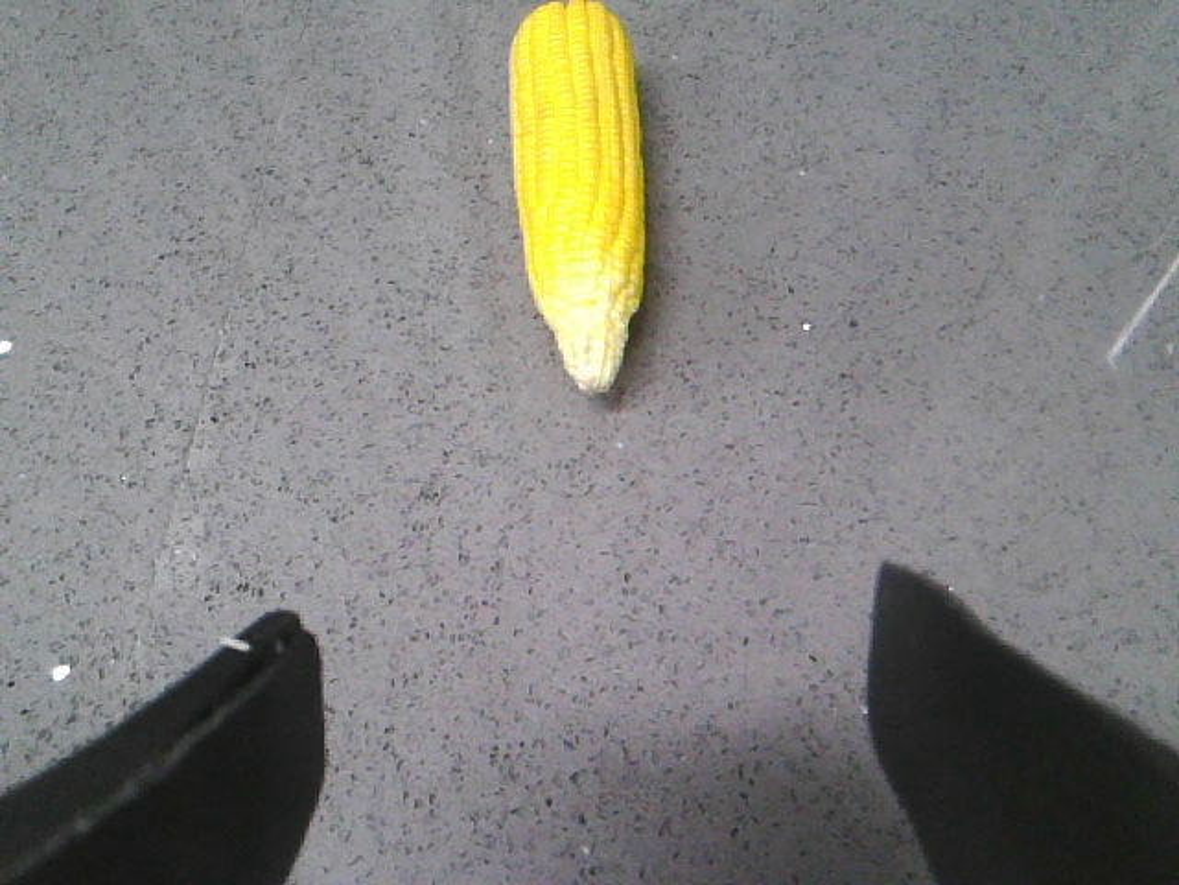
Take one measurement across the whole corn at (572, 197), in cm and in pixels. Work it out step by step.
Actual size ~ 4.8 cm
Endpoints: (516, 201), (647, 192)
Size in the image = sqrt((647 - 516)**2 + (201 - 192)**2) = 131 px
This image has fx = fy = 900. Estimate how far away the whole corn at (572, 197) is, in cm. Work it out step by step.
Depth = focal length * actual size / size in the image = 900 * 4.8 / 131 = 33.0 cm
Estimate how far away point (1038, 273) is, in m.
0.354
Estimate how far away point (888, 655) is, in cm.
11.1
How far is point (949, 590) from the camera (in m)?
0.286
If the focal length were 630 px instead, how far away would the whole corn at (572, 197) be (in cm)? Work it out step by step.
Depth = focal length * actual size / size in the image = 630 * 4.8 / 131 = 23.1 cm
